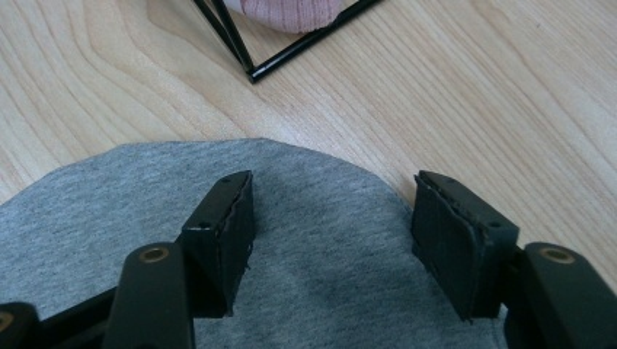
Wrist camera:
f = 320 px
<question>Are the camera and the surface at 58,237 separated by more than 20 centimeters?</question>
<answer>No.</answer>
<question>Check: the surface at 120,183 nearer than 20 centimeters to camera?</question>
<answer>Yes.</answer>
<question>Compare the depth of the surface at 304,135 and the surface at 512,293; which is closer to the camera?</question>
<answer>The surface at 512,293.</answer>
